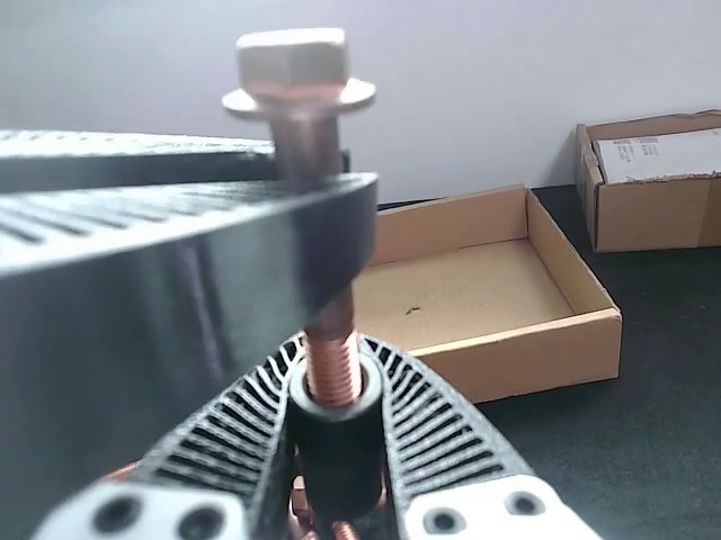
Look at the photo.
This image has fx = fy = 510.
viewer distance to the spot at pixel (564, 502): 212 mm
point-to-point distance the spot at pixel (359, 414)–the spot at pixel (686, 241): 303 mm
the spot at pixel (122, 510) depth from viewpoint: 74 mm
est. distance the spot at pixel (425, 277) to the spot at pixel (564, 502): 173 mm
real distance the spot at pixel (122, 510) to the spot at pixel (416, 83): 382 mm
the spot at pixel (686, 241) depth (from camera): 319 mm
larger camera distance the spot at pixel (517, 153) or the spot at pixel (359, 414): the spot at pixel (517, 153)
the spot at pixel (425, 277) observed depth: 355 mm
